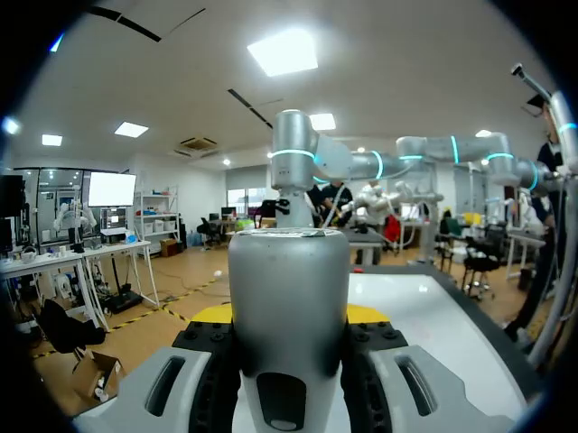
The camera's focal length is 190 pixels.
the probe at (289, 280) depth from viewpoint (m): 0.06
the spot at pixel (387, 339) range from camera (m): 0.06
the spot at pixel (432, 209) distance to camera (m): 1.78
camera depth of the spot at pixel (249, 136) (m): 3.69
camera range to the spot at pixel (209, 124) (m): 2.86
